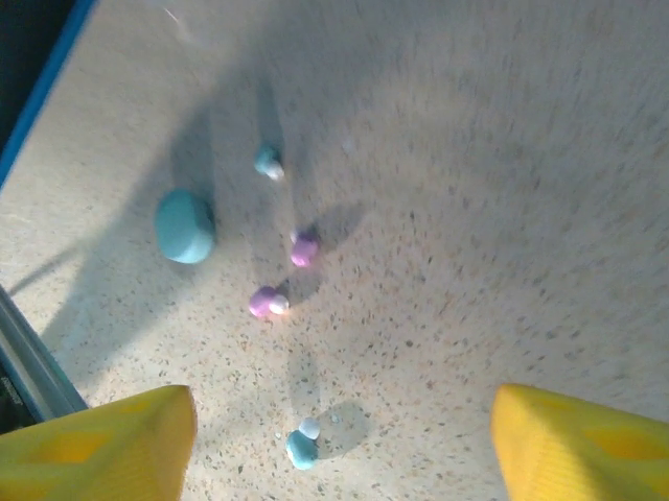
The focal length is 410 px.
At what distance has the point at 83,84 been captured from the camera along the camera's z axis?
1.577 feet

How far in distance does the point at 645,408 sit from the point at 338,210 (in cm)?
18.8

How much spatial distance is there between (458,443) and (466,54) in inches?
8.83

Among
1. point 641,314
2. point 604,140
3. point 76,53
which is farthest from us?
point 76,53

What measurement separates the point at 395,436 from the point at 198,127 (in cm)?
29.5

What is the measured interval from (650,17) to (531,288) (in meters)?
0.151

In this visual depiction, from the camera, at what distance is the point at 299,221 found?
0.282 meters

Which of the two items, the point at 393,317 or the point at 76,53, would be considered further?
the point at 76,53

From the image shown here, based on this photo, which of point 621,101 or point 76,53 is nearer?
point 621,101

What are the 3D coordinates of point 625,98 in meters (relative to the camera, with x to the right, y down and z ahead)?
(0.146, -0.079, 0.204)

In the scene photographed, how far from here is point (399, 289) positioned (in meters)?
0.237

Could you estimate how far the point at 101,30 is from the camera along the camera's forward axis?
0.491 m

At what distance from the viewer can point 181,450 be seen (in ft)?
0.286

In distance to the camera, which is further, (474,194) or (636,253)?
(474,194)

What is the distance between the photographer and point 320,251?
0.268 meters

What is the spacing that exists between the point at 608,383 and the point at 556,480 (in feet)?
0.468

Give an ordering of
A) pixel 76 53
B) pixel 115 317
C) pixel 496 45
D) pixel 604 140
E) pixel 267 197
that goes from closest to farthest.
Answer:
pixel 604 140 < pixel 496 45 < pixel 267 197 < pixel 115 317 < pixel 76 53

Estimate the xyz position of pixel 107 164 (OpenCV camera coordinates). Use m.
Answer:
(-0.234, -0.093, 0.415)

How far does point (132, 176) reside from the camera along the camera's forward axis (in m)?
0.389

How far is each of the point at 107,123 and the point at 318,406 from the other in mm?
380

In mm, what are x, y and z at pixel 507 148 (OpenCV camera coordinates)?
(95, -59, 226)

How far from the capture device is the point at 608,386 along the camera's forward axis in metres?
0.180

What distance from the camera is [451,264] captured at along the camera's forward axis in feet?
0.742
